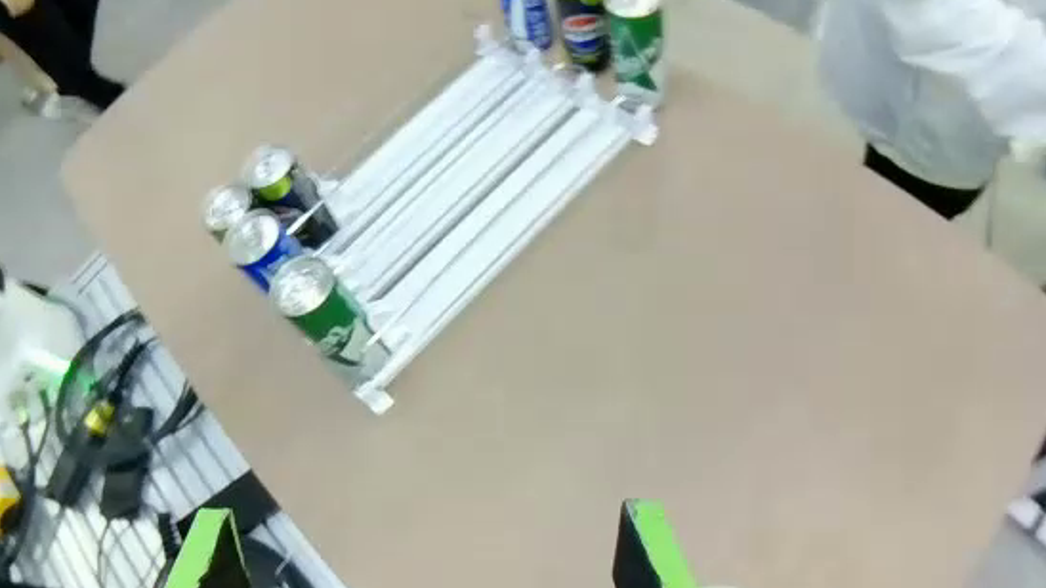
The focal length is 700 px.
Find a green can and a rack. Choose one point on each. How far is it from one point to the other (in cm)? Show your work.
Green can: pixel (310, 294), depth ≈ 50.6 cm
Rack: pixel (449, 199), depth ≈ 68.0 cm
Gap across the image ≈ 14.1 cm
Depth gap = 68.0 − 50.6 = 17.4 cm
Straight-line distance = √(gap across the image² + depth gap²) = √(14.1² + 17.4²) = 22.4 cm
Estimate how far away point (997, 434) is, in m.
0.430
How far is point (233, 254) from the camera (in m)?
0.548
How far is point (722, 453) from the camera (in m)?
0.502
